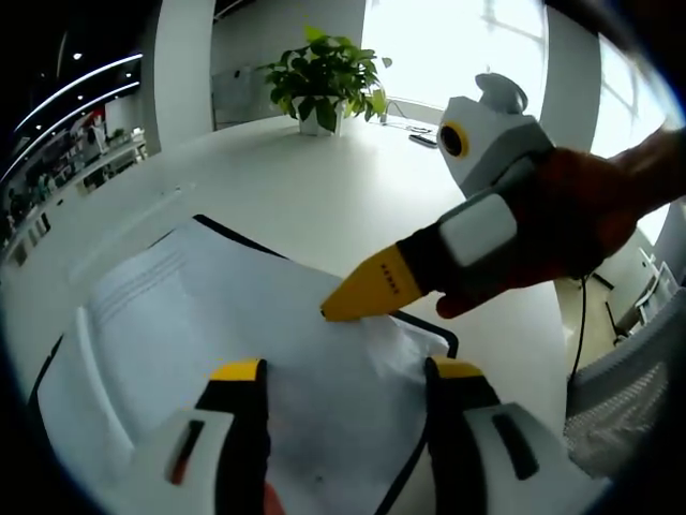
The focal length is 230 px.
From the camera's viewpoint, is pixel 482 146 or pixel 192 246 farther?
pixel 192 246

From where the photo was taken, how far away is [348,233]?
23.6 cm

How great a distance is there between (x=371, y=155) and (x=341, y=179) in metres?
0.180

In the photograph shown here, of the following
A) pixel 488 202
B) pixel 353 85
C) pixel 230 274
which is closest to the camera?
pixel 488 202

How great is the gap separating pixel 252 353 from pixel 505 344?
0.621 feet

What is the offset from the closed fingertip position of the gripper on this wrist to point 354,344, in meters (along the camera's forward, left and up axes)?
(0.013, -0.001, 0.006)

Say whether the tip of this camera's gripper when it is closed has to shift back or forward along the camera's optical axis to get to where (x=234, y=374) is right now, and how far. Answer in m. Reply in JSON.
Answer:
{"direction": "back", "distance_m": 0.034}

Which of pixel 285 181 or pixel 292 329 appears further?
pixel 285 181

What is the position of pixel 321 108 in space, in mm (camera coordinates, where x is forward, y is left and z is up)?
(498, 66, 390)

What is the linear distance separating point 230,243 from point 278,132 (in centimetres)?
62.8

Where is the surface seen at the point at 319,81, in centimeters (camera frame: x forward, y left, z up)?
(46.5, 7.0, 47.2)

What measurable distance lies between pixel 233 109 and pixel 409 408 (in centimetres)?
349.5

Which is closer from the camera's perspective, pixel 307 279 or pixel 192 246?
pixel 307 279

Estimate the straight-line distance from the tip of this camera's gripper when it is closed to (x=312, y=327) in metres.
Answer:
0.036

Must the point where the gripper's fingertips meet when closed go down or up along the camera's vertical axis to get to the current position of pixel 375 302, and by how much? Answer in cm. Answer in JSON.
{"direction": "up", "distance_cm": 3.7}

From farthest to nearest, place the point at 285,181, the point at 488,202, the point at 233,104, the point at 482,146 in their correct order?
1. the point at 233,104
2. the point at 285,181
3. the point at 482,146
4. the point at 488,202

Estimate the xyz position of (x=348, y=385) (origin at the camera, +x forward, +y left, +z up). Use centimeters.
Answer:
(11.0, -0.2, -7.0)

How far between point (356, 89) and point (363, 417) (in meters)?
0.624

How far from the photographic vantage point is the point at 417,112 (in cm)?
172.0

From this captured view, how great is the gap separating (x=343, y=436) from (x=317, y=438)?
0.52 inches

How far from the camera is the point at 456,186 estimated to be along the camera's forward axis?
0.383 meters

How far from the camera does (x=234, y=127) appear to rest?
0.833m

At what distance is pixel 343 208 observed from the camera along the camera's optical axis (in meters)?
0.274

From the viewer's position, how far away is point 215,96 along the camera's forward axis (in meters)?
2.224

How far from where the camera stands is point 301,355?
0.123 meters

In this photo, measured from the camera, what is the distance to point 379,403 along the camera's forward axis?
102 mm

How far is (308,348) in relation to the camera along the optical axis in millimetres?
127
